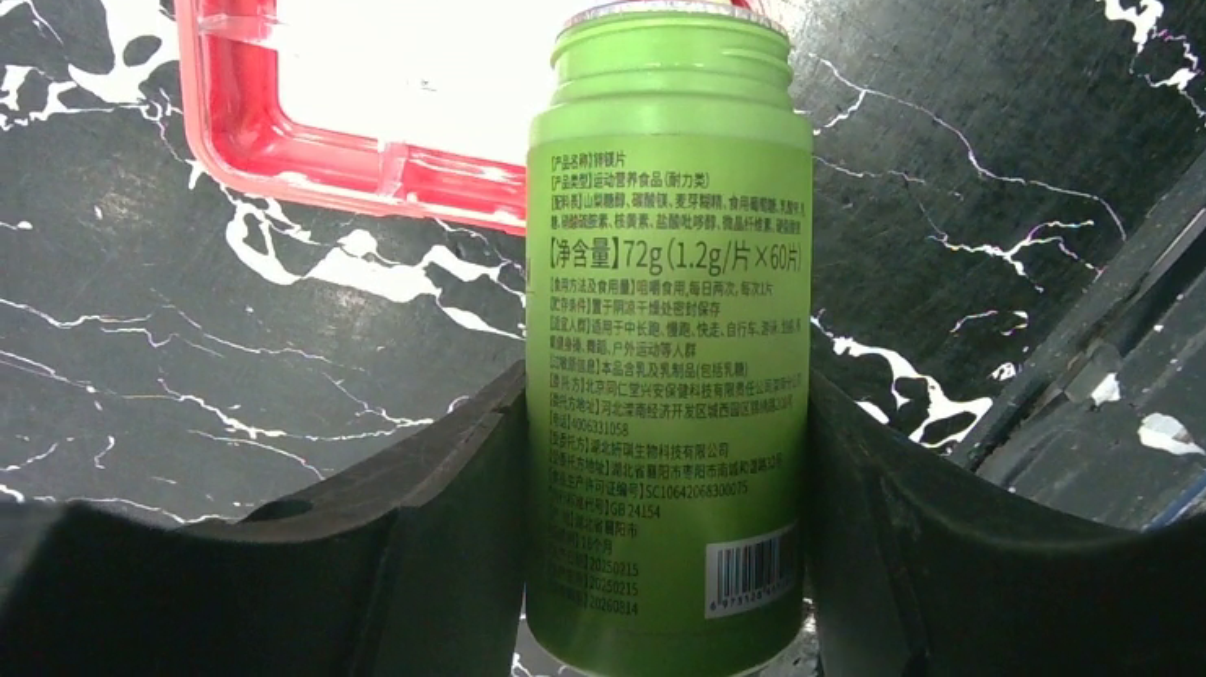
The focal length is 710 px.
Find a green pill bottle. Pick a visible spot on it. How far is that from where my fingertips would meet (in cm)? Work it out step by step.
Where the fingertips would meet: at (666, 377), depth ≈ 14.9 cm
Green pill bottle: at (668, 157), depth ≈ 9.9 cm
Ahead = object depth - fingertip depth = 9.9 - 14.9 = -5.0 cm
Right of the fingertips ≈ 0.1 cm
Down from the fingertips ≈ -3.7 cm
Straight-line distance = sqrt(ahead^2 + right^2 + down^2) = sqrt((-5.0)^2 + 0.1^2 + (-3.7)^2) = 6.2 cm
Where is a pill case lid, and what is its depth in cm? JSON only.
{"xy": [376, 8], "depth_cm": 14.7}
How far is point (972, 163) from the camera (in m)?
0.179
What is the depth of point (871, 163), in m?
0.176
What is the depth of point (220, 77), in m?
0.142
